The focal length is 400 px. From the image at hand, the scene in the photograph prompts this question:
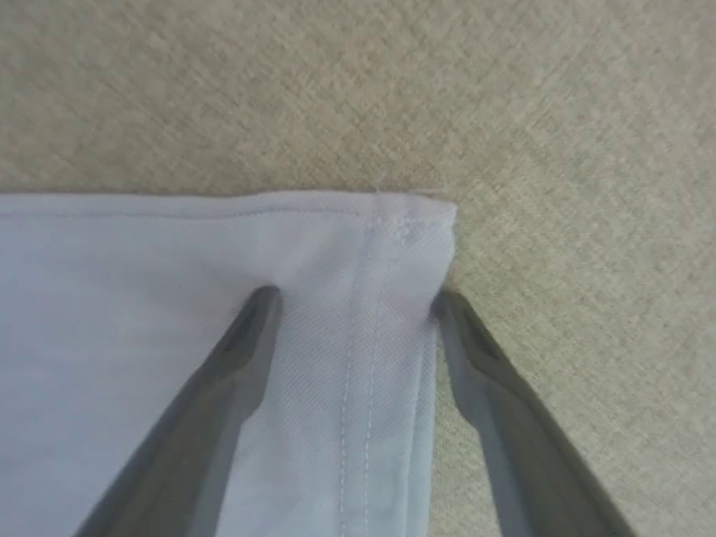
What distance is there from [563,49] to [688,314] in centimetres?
8.3

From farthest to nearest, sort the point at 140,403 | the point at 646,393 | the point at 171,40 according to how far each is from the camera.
the point at 646,393 → the point at 140,403 → the point at 171,40

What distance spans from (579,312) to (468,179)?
4.8 cm

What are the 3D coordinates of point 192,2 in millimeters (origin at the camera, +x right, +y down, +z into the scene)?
(-31, -50, 72)

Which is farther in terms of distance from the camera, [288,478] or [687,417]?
[687,417]

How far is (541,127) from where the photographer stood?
0.286 ft

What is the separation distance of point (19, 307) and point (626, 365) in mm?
155

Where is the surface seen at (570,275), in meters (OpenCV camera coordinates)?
(0.052, 0.002, 0.101)

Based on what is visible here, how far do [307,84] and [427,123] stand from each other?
1.01 inches

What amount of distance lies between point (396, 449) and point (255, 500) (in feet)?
0.136

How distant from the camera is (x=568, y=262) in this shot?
0.326 ft

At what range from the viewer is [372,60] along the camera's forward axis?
79 mm

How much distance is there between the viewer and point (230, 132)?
8.0cm

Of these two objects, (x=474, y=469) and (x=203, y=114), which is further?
(x=474, y=469)

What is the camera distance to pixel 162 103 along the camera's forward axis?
0.255 feet

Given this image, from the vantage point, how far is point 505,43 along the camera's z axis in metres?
0.080

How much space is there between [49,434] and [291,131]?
0.096 meters

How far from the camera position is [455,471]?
0.376 ft

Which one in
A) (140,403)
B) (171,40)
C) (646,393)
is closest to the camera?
(171,40)

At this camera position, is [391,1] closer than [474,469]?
Yes

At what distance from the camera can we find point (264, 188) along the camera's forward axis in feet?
0.277

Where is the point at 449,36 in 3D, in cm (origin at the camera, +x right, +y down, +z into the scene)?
(1.8, -4.6, 7.8)

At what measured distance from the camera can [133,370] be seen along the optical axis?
9.5 cm
